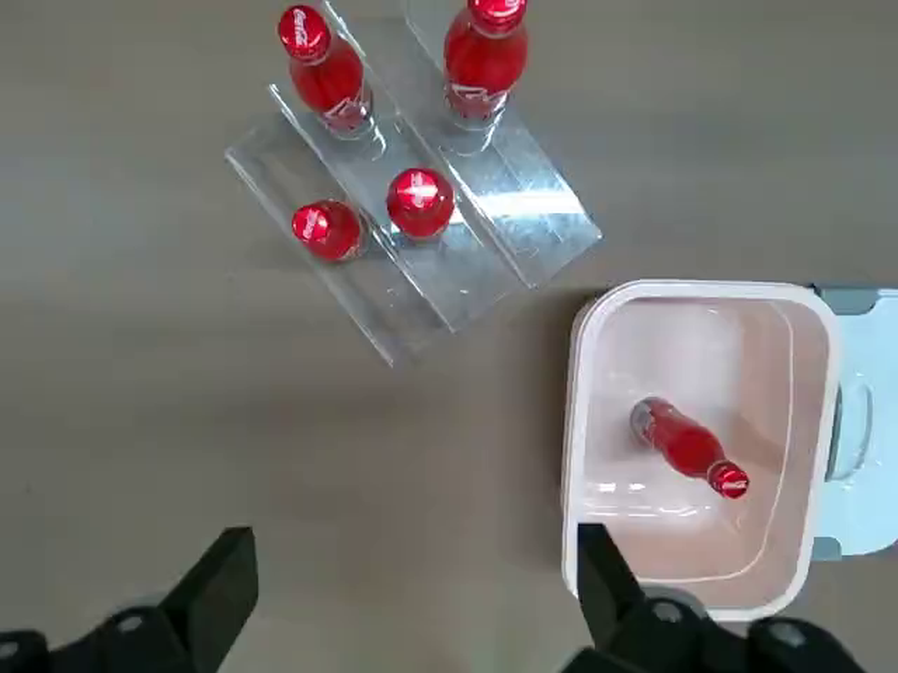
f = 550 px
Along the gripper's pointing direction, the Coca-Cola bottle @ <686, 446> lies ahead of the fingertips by 35.4 centimeters.
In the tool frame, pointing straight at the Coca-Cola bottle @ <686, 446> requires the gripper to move down.
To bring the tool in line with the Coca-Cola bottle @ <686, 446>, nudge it right.
